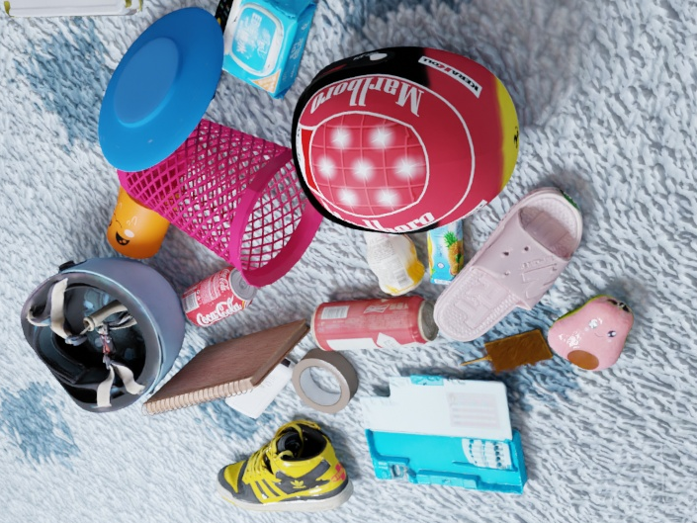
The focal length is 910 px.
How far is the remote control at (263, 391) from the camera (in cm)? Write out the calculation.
Opposite edges: (228, 405), (291, 363)
Real size parallel to the image plane ≈ 11.5 cm
Size in pixels = sqrt((291 - 228)^2 + (405 - 363)^2) = 76 px
Depth = focal length * real size / size in pixels = 910 * 11.5 / 76 = 137.7 cm
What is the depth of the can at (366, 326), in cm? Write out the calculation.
Opposite edges: (311, 329), (434, 319)
Real size parallel to the image plane ≈ 16.4 cm
Size in pixels = sqrt((434 - 311)^2 + (329 - 319)^2) = 123 px
Depth = focal length * real size / size in pixels = 910 * 16.4 / 123 = 121.3 cm
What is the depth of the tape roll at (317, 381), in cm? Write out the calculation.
Opposite edges: (291, 381), (358, 381)
Real size parallel to the image plane ≈ 9.7 cm
Size in pixels = 358 - 291 = 67 px
Depth = focal length * real size / size in pixels = 910 * 9.7 / 67 = 131.7 cm
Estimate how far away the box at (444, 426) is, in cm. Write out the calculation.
Opposite edges: (363, 424), (521, 439)
Real size parallel to the image plane ≈ 22.0 cm
Size in pixels = sqrt((521 - 363)^2 + (439 - 424)^2) = 159 px
Depth = focal length * real size / size in pixels = 910 * 22.0 / 159 = 125.9 cm
